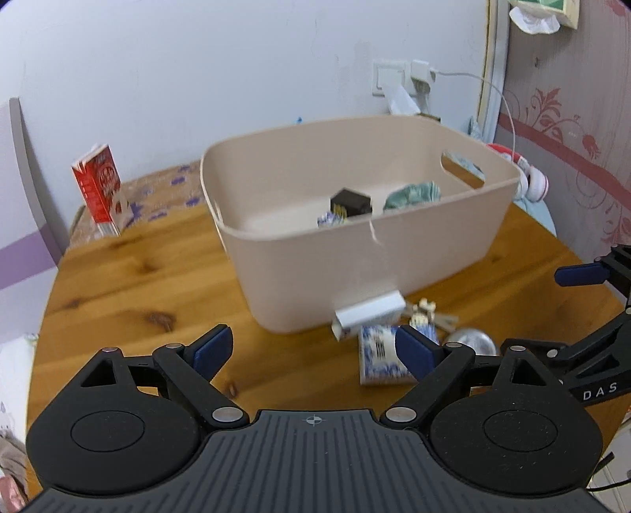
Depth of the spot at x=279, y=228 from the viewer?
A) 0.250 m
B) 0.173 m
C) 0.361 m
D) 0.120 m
C

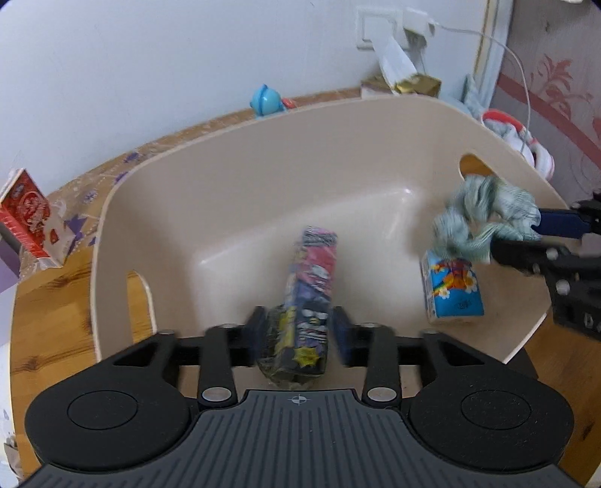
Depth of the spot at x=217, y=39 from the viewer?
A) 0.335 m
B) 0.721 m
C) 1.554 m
A

